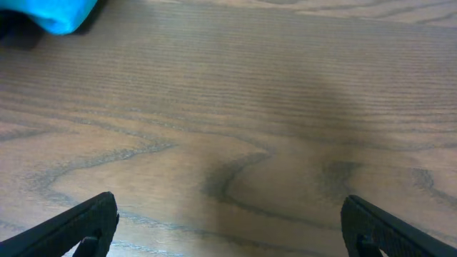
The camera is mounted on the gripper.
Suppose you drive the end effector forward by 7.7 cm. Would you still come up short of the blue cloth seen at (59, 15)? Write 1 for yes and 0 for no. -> 1
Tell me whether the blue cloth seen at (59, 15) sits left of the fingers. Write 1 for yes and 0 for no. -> 1
